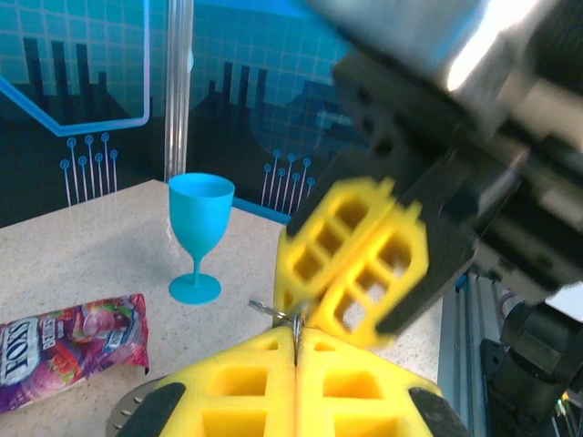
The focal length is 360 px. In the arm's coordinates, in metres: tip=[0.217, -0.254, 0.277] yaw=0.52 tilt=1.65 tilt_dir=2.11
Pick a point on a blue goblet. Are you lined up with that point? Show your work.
Blue goblet: at (201, 204)
Going straight down, the gripper lands: below the picture
Error right in the picture: about -0.101 m
Error up in the picture: about 0.319 m
Picture right, in the arm's axes = (cos(yaw), sin(yaw)) = (cos(0.52), sin(0.52)) = (0.868, 0.497)
Picture up, in the arm's axes = (-sin(yaw), cos(yaw)) = (-0.497, 0.868)
Move = error right * picture right + error up * picture up = -0.101 * (0.868, 0.497) + 0.319 * (-0.497, 0.868) = (-0.246, 0.227) m
Goal = tip + move = (0.217, -0.254) + (-0.246, 0.227) = (-0.029, -0.027) m
Length of the move = sqrt((-0.246)^2 + 0.227^2) = 0.335 m
Lined up (within 0.02 m)? 0.335 >= 0.02, so no
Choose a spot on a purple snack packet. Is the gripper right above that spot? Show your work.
Purple snack packet: at (51, 350)
Going straight down, the gripper lands: below the picture
Error right in the picture: about -0.208 m
Error up in the picture: about 0.187 m
Picture right, in the arm's axes = (cos(yaw), sin(yaw)) = (cos(0.52), sin(0.52)) = (0.868, 0.497)
Picture up, in the arm's axes = (-sin(yaw), cos(yaw)) = (-0.497, 0.868)
Move = error right * picture right + error up * picture up = -0.208 * (0.868, 0.497) + 0.187 * (-0.497, 0.868) = (-0.273, 0.059) m
Goal = tip + move = (0.217, -0.254) + (-0.273, 0.059) = (-0.056, -0.195) m
Length of the move = sqrt((-0.273)^2 + 0.059^2) = 0.279 m
Lined up (within 0.02 m)? 0.279 >= 0.02, so no
